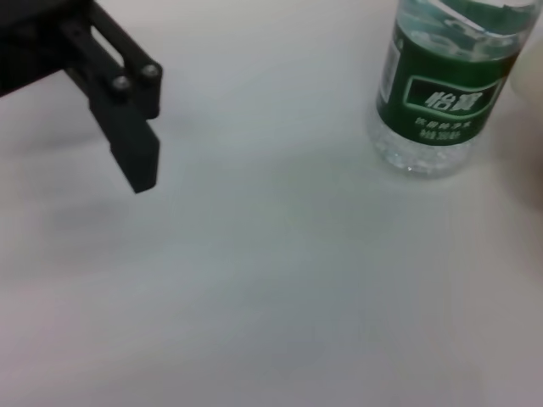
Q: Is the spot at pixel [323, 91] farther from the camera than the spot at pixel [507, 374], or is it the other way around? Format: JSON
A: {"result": "spot at pixel [323, 91]"}
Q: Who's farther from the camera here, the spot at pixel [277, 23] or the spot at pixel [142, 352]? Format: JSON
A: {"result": "spot at pixel [277, 23]"}
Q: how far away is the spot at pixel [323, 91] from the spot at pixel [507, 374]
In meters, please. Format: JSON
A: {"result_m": 0.190}
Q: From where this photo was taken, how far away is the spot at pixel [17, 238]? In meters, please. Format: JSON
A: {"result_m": 0.259}
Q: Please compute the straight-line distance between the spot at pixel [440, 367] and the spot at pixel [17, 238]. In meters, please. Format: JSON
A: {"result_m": 0.210}
